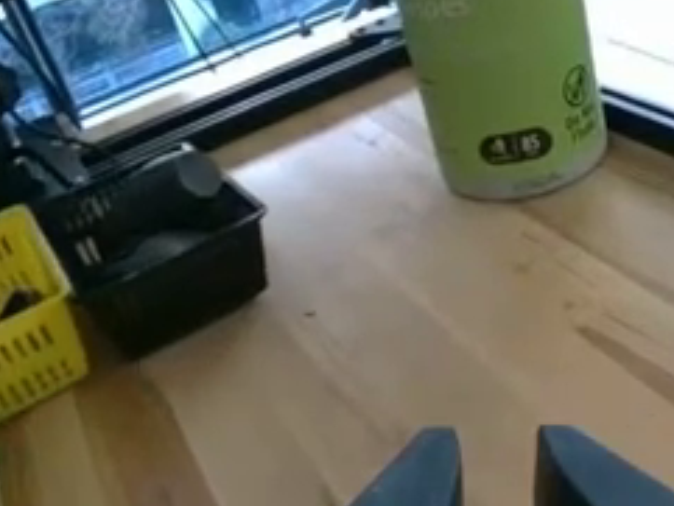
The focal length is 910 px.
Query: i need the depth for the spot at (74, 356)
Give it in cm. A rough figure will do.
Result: 50 centimetres
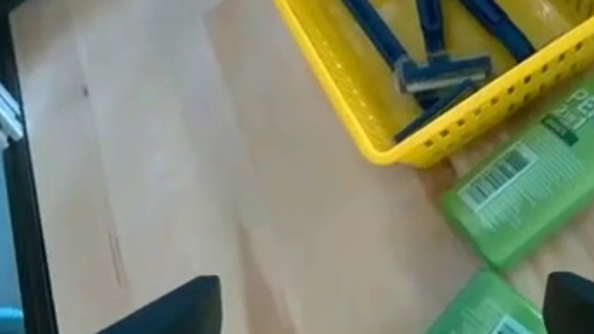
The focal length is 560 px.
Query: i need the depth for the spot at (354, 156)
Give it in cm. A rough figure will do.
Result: 26 centimetres
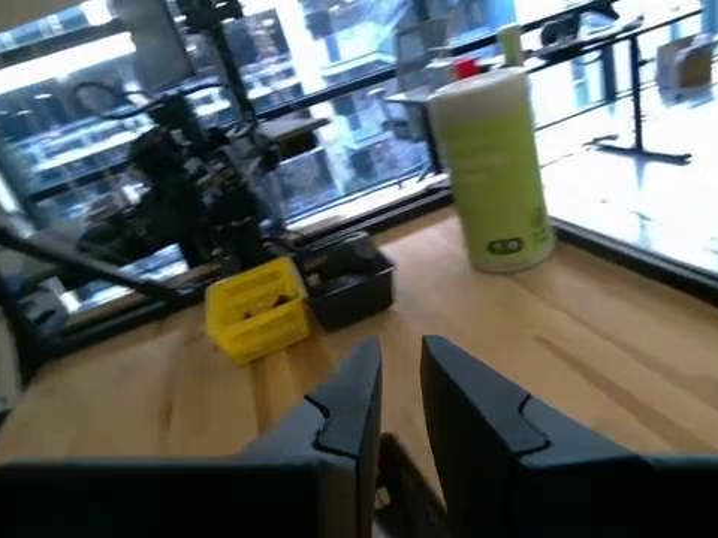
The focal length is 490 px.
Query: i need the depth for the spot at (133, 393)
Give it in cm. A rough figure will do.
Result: 58 centimetres
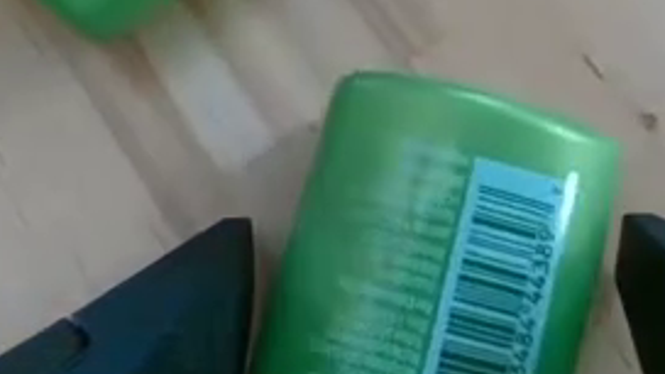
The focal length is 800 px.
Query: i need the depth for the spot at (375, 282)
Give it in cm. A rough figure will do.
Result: 9 centimetres
